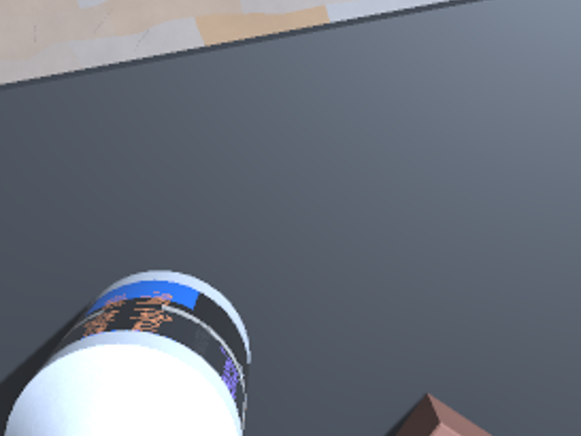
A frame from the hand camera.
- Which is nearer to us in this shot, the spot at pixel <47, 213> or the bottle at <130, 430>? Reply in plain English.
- The bottle at <130, 430> is closer to the camera.
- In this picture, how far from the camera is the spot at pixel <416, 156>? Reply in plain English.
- That's 12.6 in.
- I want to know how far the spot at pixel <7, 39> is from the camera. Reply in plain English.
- It's about 44.3 in away.
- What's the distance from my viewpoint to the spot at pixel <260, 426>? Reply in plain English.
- About 13.2 in.
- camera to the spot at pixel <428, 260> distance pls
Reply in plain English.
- Maybe 12.8 in.
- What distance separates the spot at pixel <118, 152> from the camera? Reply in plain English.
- I'd estimate 12.6 in.
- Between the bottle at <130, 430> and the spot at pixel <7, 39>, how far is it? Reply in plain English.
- I'd say 38.5 in.
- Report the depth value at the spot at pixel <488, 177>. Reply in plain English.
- Roughly 12.7 in from the viewpoint.
